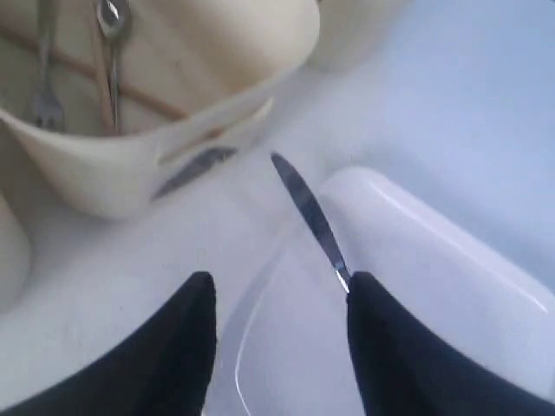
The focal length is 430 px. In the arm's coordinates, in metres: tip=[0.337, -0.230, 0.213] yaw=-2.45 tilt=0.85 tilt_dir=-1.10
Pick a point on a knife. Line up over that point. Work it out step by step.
Knife: pixel (305, 212)
Going straight down, the gripper lands at: (207, 360)
Offset right in the image ≈ 0.069 m
Offset up in the image ≈ 0.112 m
Image right, in the arm's axes = (cos(yaw), sin(yaw)) = (cos(-2.45), sin(-2.45)) = (-0.770, -0.638)
Image up, in the arm's axes = (-sin(yaw), cos(yaw)) = (0.638, -0.770)
Move = offset right * image right + offset up * image up = 0.069 * (-0.770, -0.638) + 0.112 * (0.638, -0.770) = (0.018, -0.130) m
New position = tip + move = (0.337, -0.230) + (0.018, -0.130) = (0.355, -0.360) m
Length of the move = sqrt(0.018^2 + (-0.130)^2) = 0.131 m
Already lined up (within 0.02 m)? 0.131 >= 0.02, so no
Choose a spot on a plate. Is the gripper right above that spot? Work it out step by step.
Plate: pixel (451, 261)
Going straight down, the gripper lands at: (207, 360)
Offset right in the image ≈ 0.193 m
Offset up in the image ≈ 0.081 m
Image right, in the arm's axes = (cos(yaw), sin(yaw)) = (cos(-2.45), sin(-2.45)) = (-0.770, -0.638)
Image up, in the arm's axes = (-sin(yaw), cos(yaw)) = (0.638, -0.770)
Move = offset right * image right + offset up * image up = 0.193 * (-0.770, -0.638) + 0.081 * (0.638, -0.770) = (-0.097, -0.186) m
New position = tip + move = (0.337, -0.230) + (-0.097, -0.186) = (0.240, -0.416) m
Length of the move = sqrt((-0.097)^2 + (-0.186)^2) = 0.210 m
Lined up (within 0.02 m)? 0.210 >= 0.02, so no
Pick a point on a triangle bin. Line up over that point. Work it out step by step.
Triangle bin: pixel (114, 178)
Going straight down, the gripper lands at: (207, 360)
Offset right in the image ≈ -0.064 m
Offset up in the image ≈ 0.075 m
Image right, in the arm's axes = (cos(yaw), sin(yaw)) = (cos(-2.45), sin(-2.45)) = (-0.770, -0.638)
Image up, in the arm's axes = (-sin(yaw), cos(yaw)) = (0.638, -0.770)
Move = offset right * image right + offset up * image up = -0.064 * (-0.770, -0.638) + 0.075 * (0.638, -0.770) = (0.097, -0.017) m
New position = tip + move = (0.337, -0.230) + (0.097, -0.017) = (0.434, -0.247) m
Length of the move = sqrt(0.097^2 + (-0.017)^2) = 0.098 m
Already lined up (within 0.02 m)? 0.098 >= 0.02, so no
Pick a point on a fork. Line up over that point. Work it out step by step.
Fork: pixel (48, 99)
Going straight down, the gripper lands at: (207, 360)
Offset right in the image ≈ -0.136 m
Offset up in the image ≈ 0.183 m
Image right, in the arm's axes = (cos(yaw), sin(yaw)) = (cos(-2.45), sin(-2.45)) = (-0.770, -0.638)
Image up, in the arm's axes = (-sin(yaw), cos(yaw)) = (0.638, -0.770)
Move = offset right * image right + offset up * image up = -0.136 * (-0.770, -0.638) + 0.183 * (0.638, -0.770) = (0.221, -0.054) m
New position = tip + move = (0.337, -0.230) + (0.221, -0.054) = (0.558, -0.284) m
Length of the move = sqrt(0.221^2 + (-0.054)^2) = 0.228 m
Already lined up (within 0.02 m)? 0.228 >= 0.02, so no
